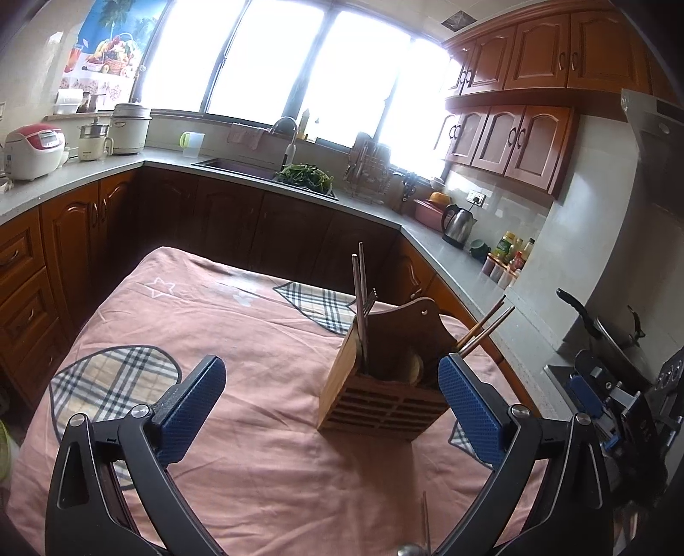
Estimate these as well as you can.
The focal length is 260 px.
Prompt: Point to a sink, then give the depth in millimetres.
Response: (240, 165), 1494 mm

Prompt: Work out how far the wooden slatted utensil holder is from the camera's viewpoint. A rough figure will do.
Response: 258 mm.

Prompt: what is the distance from camera to the spot at (263, 321) minus the distance to the spot at (247, 501)
A rough figure will do.
Response: 252 mm.

